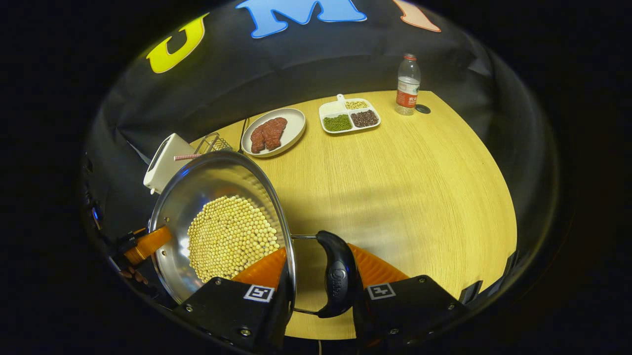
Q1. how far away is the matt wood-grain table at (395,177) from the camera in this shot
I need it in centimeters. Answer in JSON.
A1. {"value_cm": 28.4}

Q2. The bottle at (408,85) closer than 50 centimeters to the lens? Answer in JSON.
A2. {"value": true}

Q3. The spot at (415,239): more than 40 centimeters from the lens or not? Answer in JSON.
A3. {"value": false}

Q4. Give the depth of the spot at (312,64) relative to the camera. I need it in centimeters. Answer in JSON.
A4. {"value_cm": 35.0}

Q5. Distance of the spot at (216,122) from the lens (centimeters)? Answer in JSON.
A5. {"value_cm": 50.9}

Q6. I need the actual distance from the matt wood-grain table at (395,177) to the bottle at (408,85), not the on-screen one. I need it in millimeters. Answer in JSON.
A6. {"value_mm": 273}

